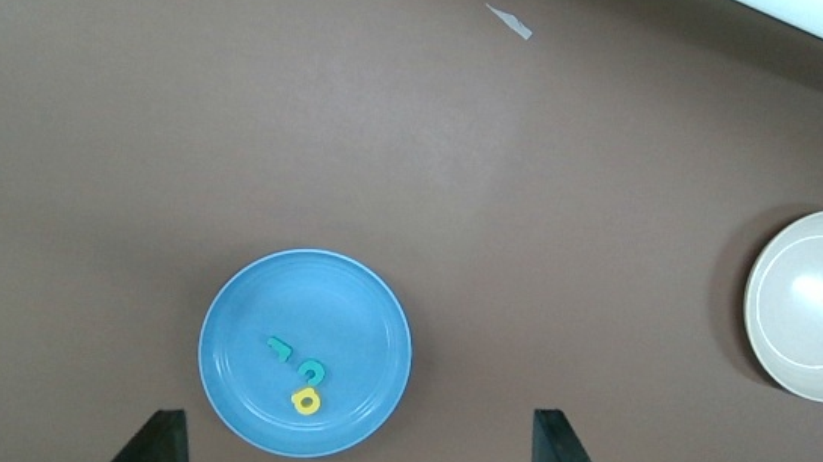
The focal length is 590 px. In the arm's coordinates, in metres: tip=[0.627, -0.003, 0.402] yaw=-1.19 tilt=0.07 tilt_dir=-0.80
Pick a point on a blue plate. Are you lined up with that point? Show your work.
Blue plate: at (305, 338)
Spot straight below the gripper: (360, 240)
Offset right in the image ≈ -0.055 m
Offset up in the image ≈ -0.093 m
Image right, in the arm's axes = (cos(yaw), sin(yaw)) = (cos(-1.19), sin(-1.19)) = (0.372, -0.928)
Image up, in the arm's axes = (-sin(yaw), cos(yaw)) = (0.928, 0.372)
Move = offset right × image right + offset up × image up = -0.055 × (0.372, -0.928) + (-0.093) × (0.928, 0.372) = (-0.107, 0.016) m
Goal = tip + move = (0.627, -0.003) + (-0.107, 0.016) = (0.520, 0.013) m
Distance to move = √((-0.107)² + 0.016²) = 0.108 m
Lined up (within 0.02 m)? 0.108 ≥ 0.02, so no
